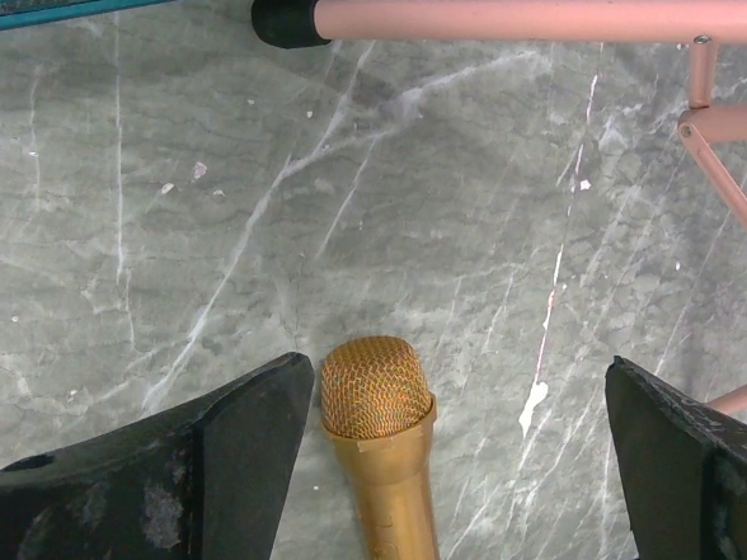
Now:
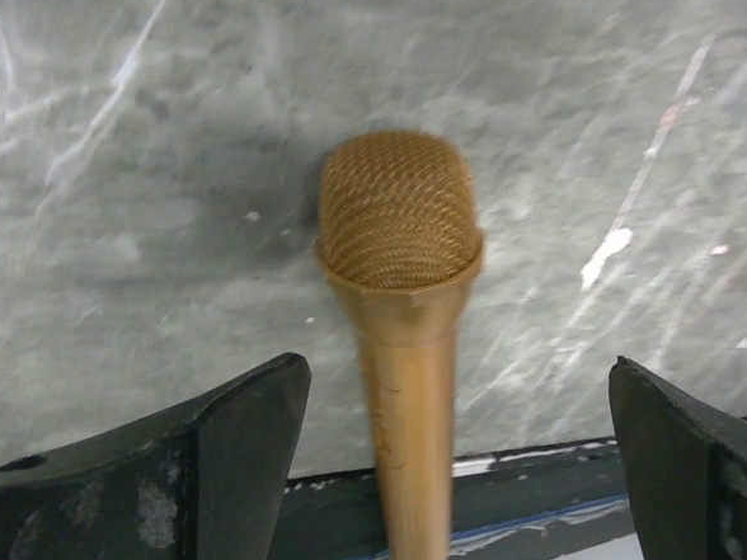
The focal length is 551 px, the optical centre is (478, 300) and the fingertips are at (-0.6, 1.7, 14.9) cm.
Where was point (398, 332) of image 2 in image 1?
[384, 471]
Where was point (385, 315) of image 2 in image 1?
[373, 458]
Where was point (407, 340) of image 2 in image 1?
[392, 478]
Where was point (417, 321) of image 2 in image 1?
[397, 460]
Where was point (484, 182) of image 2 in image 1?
[430, 364]
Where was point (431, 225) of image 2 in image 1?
[396, 390]
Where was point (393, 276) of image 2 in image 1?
[376, 429]
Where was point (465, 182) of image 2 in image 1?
[415, 360]
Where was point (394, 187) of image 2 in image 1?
[369, 369]
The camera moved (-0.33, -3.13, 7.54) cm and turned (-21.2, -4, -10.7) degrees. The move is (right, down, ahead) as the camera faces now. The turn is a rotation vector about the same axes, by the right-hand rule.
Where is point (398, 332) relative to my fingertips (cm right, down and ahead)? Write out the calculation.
Same point in image 1: (384, 471)
Lens distortion: small
With the camera's turn undone = (384, 471) rotated by (21.2, 4, 10.7) degrees = (416, 247)
Parallax in y = 247 - 332 = -85 px
Pixels from centre = 247 - 300 = -53 px
Depth = (focal length * move down - pixels from centre * move ahead) / parallax = (551 * (-3.13) - (-53) * 7.54) / (-85) = (-1724.63 - (-399.62)) / (-85) = -1325.01 / (-85) = 15.6 cm
Right of the camera = (x - centre x) * depth / focal length = (398 - 478) * 15.6 / 551 = -2.3 cm
Down from the camera = (y - centre y) * depth / focal length = (332 - 300) * 15.6 / 551 = 0.9 cm
From the fingertips = (right, down, depth) - fingertips = (-2.3, 0.9, 15.6) - (-0.6, 1.7, 14.9) = (-1.7, -0.8, 0.7) cm
Between the fingers? maybe
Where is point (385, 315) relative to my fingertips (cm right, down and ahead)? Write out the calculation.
Same point in image 1: (373, 458)
Lens distortion: small
With the camera's turn undone = (373, 458) rotated by (21.2, 4, 10.7) degrees = (407, 233)
Parallax in y = 233 - 315 = -82 px
Pixels from centre = 233 - 300 = -67 px
Depth = (focal length * move down - pixels from centre * move ahead) / parallax = (551 * (-3.13) - (-67) * 7.54) / (-82) = (-1724.63 - (-505.18)) / (-82) = -1219.45 / (-82) = 14.9 cm
Right of the camera = (x - centre x) * depth / focal length = (385 - 478) * 14.9 / 551 = -2.5 cm
Down from the camera = (y - centre y) * depth / focal length = (315 - 300) * 14.9 / 551 = 0.4 cm
From the fingertips = (right, down, depth) - fingertips = (-2.5, 0.4, 14.9) - (-0.6, 1.7, 14.9) = (-1.9, -1.3, 0.0) cm
Between the fingers? maybe
